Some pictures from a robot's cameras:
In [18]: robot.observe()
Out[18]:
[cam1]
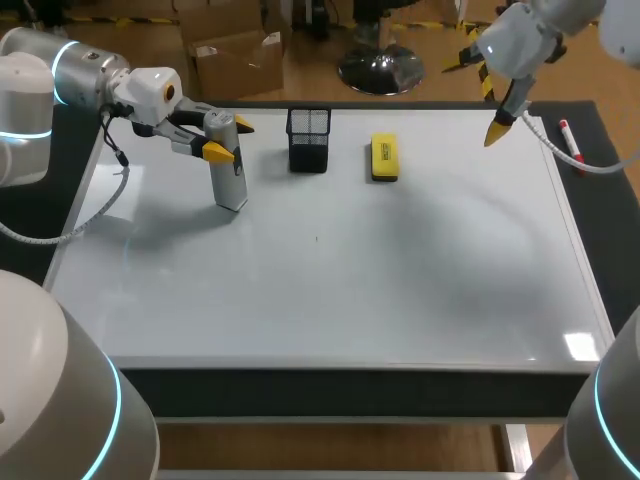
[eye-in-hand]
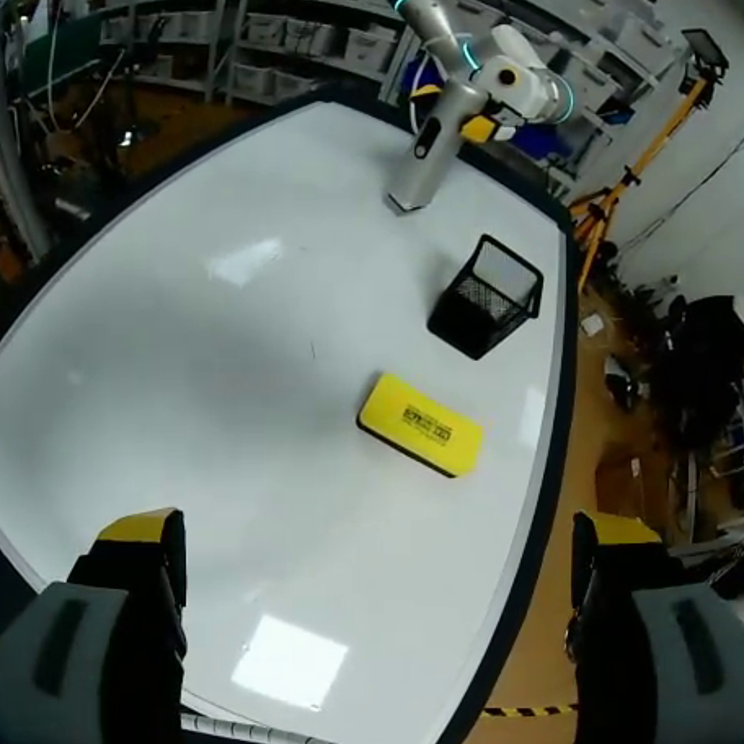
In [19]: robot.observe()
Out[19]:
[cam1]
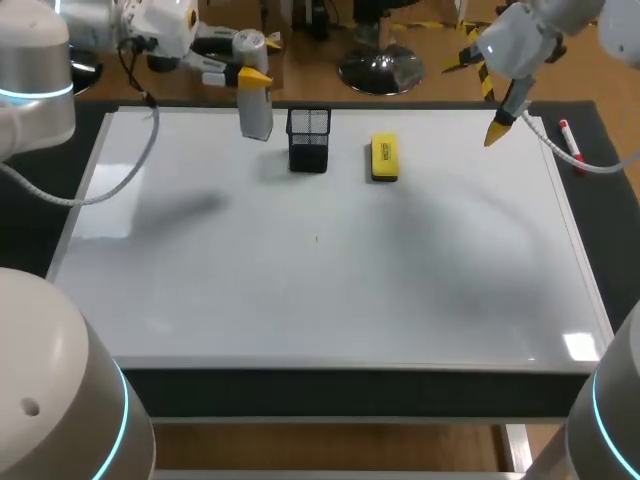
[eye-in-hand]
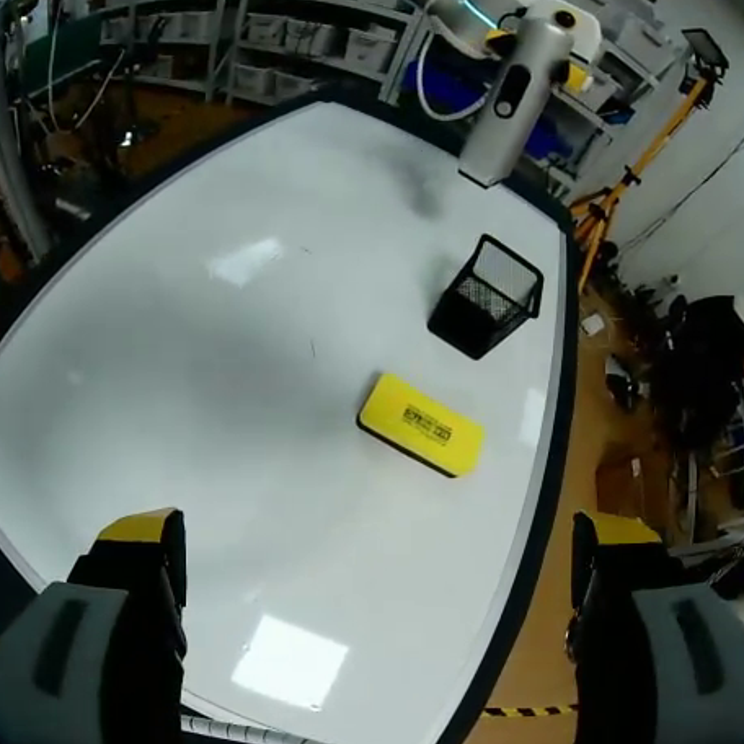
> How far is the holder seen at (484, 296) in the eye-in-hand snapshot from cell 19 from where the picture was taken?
Around 30.2 centimetres.
